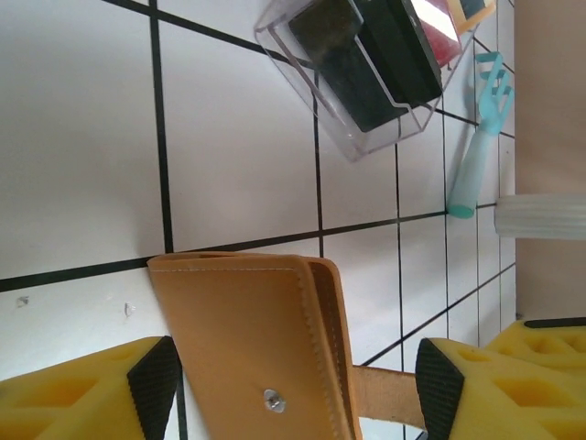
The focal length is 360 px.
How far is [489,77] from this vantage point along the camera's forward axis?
1.289 ft

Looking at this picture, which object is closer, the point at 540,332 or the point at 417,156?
the point at 540,332

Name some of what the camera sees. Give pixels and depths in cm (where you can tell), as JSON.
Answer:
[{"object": "clear plastic box", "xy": [362, 137]}, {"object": "credit cards", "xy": [385, 56], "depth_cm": 19.3}]

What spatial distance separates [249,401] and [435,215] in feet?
0.89

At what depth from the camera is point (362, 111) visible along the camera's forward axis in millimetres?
222

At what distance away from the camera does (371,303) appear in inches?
10.50

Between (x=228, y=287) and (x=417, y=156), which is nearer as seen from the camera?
(x=228, y=287)

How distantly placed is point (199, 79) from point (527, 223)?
469mm

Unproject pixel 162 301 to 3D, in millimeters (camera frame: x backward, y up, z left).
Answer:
(-143, -31, 51)

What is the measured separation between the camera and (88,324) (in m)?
0.13

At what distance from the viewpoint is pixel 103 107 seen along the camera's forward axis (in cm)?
13.2

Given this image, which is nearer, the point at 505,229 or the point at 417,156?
the point at 417,156

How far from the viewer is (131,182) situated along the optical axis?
0.14 meters

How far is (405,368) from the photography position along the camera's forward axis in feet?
1.00

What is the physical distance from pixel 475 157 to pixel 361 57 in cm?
24.7

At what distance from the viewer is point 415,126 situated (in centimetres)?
31.2

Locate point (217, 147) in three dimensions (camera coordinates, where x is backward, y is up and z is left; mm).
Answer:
(-168, 35, 34)
